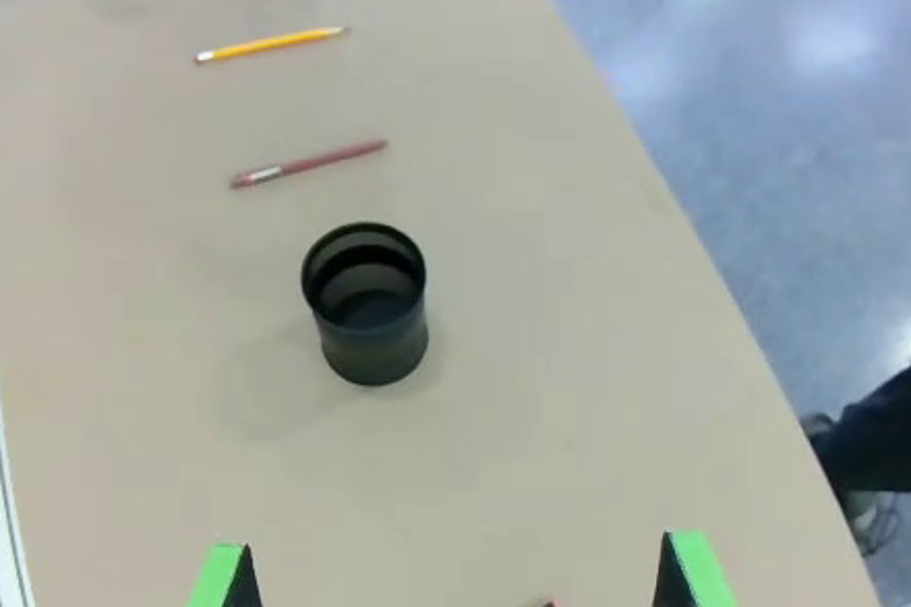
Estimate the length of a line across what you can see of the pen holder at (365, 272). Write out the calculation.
Actual size: about 11.6 cm
Edge pixels: (361, 222), (366, 384)
Apparent size = sqrt((366 - 361)^2 + (384 - 222)^2) = 162 px
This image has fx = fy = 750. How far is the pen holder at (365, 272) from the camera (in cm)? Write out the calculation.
Depth = focal length * actual size / apparent size = 750 * 11.6 / 162 = 53.7 cm
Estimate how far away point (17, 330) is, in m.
0.571
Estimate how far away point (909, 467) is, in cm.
95.1
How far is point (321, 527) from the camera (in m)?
0.515
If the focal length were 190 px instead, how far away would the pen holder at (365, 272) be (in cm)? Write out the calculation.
Depth = focal length * actual size / apparent size = 190 * 11.6 / 162 = 13.6 cm
